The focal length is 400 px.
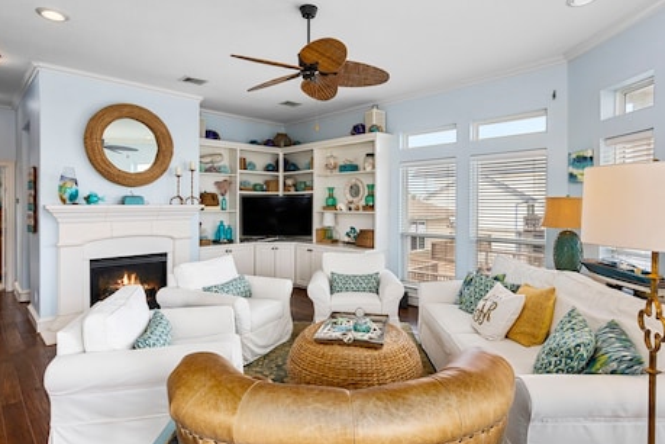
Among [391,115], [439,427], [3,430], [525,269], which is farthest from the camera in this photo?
[391,115]

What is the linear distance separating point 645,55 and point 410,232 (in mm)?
3116

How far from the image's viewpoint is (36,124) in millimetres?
4206

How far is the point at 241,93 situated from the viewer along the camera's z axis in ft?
16.9

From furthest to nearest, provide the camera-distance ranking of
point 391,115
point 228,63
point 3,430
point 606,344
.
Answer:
point 391,115 > point 228,63 > point 3,430 > point 606,344

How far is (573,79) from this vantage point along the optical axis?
3791 mm

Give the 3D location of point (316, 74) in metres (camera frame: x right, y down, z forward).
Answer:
(-0.11, -0.99, 2.62)

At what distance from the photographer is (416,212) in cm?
538

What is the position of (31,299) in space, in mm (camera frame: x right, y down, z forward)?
(-3670, 931, 4923)

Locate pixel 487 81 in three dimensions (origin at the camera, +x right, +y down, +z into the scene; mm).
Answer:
(1779, -1611, 4480)

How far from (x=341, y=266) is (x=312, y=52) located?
257 centimetres

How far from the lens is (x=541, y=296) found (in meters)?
2.79

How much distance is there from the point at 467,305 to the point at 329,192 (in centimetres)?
327

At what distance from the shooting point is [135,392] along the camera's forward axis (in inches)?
83.2

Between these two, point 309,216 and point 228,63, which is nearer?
point 228,63

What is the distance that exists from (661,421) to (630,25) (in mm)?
2842

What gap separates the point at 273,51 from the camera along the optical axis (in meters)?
3.61

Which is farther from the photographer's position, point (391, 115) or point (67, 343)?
point (391, 115)

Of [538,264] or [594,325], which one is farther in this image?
[538,264]

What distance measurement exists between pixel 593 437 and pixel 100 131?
16.0 ft

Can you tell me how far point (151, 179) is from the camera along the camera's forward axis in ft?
15.6

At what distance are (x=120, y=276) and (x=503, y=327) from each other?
4.03m

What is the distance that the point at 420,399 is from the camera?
3.41ft
